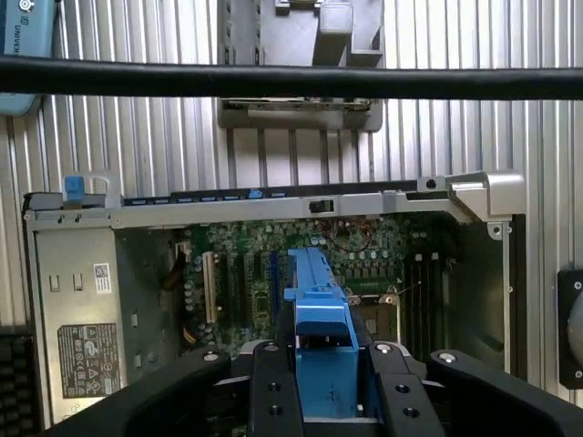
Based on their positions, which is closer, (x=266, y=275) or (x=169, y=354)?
(x=169, y=354)

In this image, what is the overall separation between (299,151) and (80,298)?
29.2 centimetres

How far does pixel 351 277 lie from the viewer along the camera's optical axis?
44.3cm

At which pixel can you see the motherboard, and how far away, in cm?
(364, 264), 44.9 cm

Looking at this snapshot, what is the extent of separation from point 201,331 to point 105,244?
192 mm

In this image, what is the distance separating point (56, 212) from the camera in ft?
0.968

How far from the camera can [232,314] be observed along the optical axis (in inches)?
17.67

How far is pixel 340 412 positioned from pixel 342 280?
1.115ft

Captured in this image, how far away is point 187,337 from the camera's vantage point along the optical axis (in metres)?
0.422

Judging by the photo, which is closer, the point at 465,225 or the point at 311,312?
the point at 311,312

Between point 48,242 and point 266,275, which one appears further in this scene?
point 266,275

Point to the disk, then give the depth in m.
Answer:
[318,305], 0.126 m

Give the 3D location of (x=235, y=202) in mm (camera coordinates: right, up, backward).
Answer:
(-45, 16, -293)

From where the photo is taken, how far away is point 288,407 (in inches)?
3.10

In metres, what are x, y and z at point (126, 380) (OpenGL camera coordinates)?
(-0.142, -0.136, -0.305)

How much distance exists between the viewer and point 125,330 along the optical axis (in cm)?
30.8

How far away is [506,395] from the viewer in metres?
0.086

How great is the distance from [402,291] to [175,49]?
0.418m

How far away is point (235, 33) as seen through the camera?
439 millimetres
